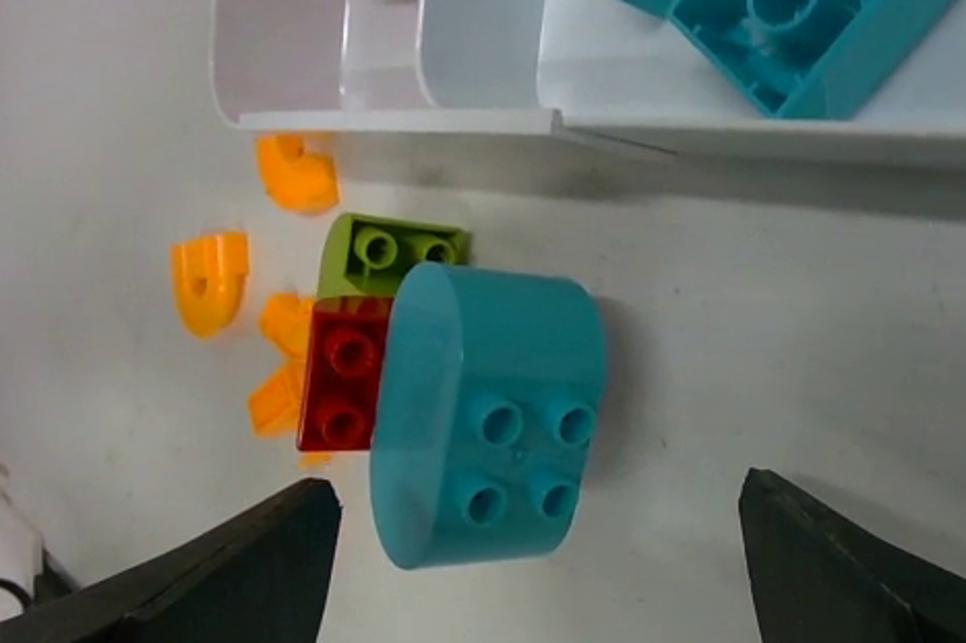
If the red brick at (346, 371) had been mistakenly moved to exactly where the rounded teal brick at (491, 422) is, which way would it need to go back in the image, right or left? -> left
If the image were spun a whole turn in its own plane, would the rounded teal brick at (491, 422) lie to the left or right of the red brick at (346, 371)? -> right
